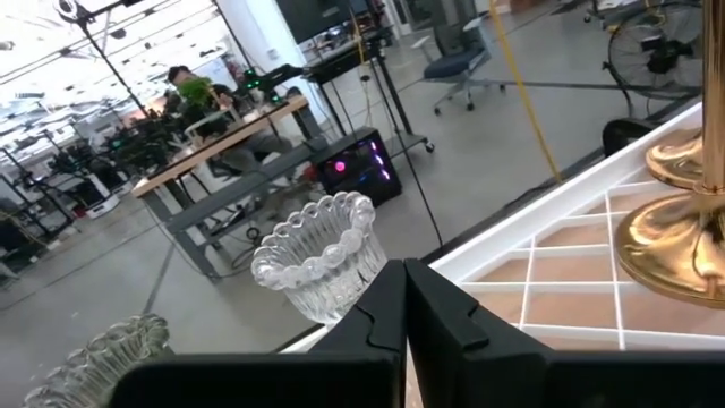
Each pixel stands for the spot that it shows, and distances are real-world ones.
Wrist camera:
How far is it from pixel column 193, row 113 over to pixel column 296, row 39?
84cm
How far is it from pixel column 151, row 164 over to pixel column 110, row 296?
147cm
How far is it from pixel column 312, row 196 over to pixel column 620, row 73?
210cm
Which is the more distant of pixel column 312, row 196 and pixel column 296, row 39?
pixel column 312, row 196
What's the depth to pixel column 151, row 164?
244cm
